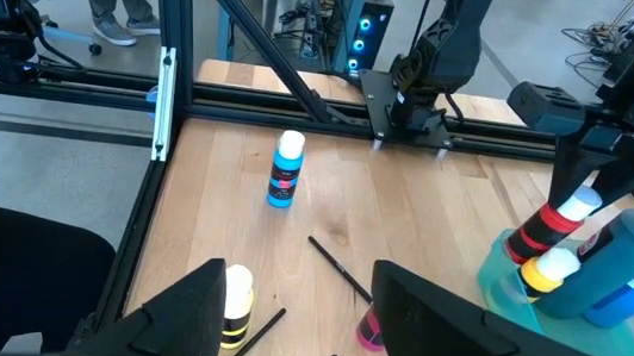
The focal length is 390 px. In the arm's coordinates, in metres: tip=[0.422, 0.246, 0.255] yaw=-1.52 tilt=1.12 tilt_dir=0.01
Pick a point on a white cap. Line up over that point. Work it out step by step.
White cap: pixel (579, 204)
Spot straight below the gripper: below the picture
Offset right in the picture: about 0.273 m
Offset up in the picture: about 0.173 m
Picture right, in the arm's axes = (cos(yaw), sin(yaw)) = (cos(-1.52), sin(-1.52)) = (0.051, -0.999)
Picture up, in the arm's axes = (-sin(yaw), cos(yaw)) = (0.999, 0.051)
Move = offset right * picture right + offset up * picture up = 0.273 * (0.051, -0.999) + 0.173 * (0.999, 0.051) = (0.187, -0.264) m
Target = tip + move = (0.422, 0.246) + (0.187, -0.264) = (0.609, -0.018) m
Distance to move = sqrt(0.187^2 + (-0.264)^2) = 0.324 m
Lined up to begin with (within 0.02 m)? 0.324 >= 0.02, so no
